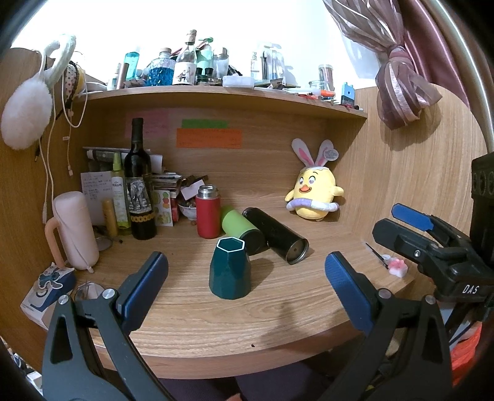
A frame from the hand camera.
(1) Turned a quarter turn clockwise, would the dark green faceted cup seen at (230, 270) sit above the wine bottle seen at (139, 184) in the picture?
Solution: no
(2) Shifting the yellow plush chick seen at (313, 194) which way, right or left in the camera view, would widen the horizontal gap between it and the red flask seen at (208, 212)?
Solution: right
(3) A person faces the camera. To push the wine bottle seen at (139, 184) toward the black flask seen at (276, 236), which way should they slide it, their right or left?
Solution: left
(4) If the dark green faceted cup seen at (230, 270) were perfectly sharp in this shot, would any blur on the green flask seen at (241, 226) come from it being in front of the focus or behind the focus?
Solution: behind the focus
